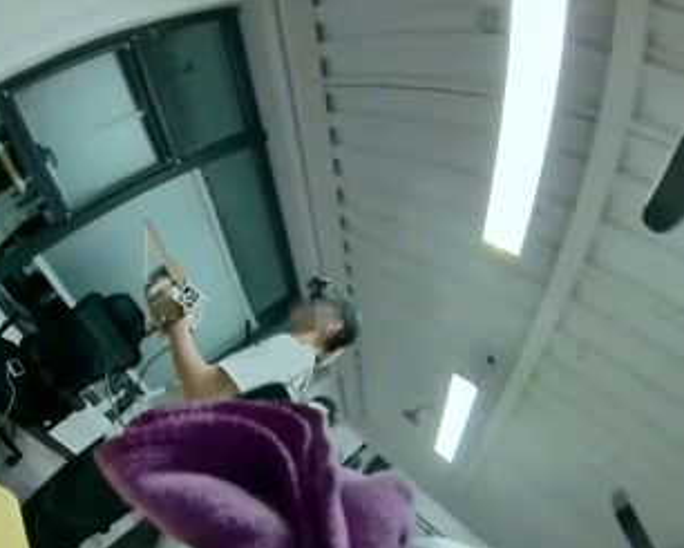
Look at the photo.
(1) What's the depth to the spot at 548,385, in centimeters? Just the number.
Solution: 181.6
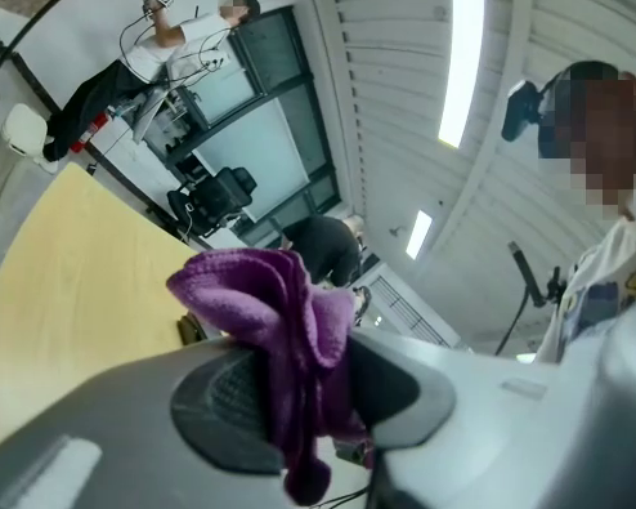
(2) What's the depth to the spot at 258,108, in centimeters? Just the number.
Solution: 178.0
